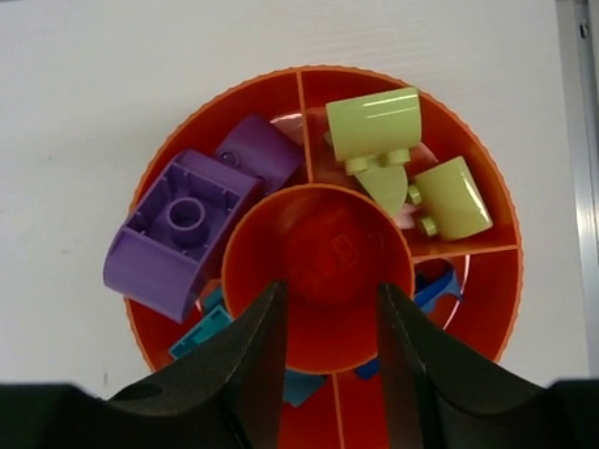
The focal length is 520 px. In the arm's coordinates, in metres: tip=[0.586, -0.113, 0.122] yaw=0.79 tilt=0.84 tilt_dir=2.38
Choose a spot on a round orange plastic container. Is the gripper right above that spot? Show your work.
Round orange plastic container: pixel (283, 240)
Spot straight below the gripper: (336, 259)
Gap right in the picture ≈ -0.024 m
Gap up in the picture ≈ 0.009 m
Picture right, in the arm's axes = (cos(yaw), sin(yaw)) = (cos(0.79), sin(0.79)) = (0.704, 0.710)
Picture up, in the arm's axes = (-sin(yaw), cos(yaw)) = (-0.710, 0.704)
Move = gap right × picture right + gap up × picture up = -0.024 × (0.704, 0.710) + 0.009 × (-0.710, 0.704) = (-0.023, -0.011) m
Goal = tip + move = (0.586, -0.113) + (-0.023, -0.011) = (0.563, -0.124) m
Length of the move = √((-0.023)² + (-0.011)²) = 0.025 m
Lined up (within 0.02 m)? 0.025 ≥ 0.02, so no
